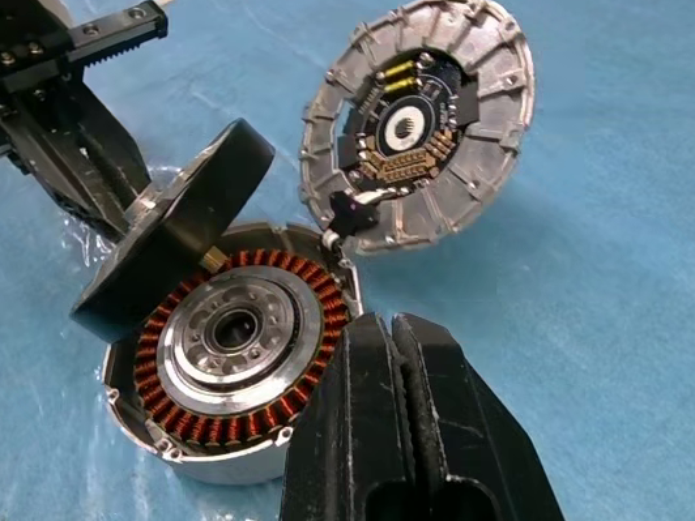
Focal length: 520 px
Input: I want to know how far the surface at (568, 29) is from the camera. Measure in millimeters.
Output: 298mm.
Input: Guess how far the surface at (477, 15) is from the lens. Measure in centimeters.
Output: 17.4cm.
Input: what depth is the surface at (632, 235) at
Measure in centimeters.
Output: 20.6cm.
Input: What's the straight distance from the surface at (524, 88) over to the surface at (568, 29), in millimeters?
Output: 174mm.
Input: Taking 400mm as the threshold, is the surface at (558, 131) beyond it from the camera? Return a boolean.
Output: False
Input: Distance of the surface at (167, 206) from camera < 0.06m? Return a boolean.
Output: False
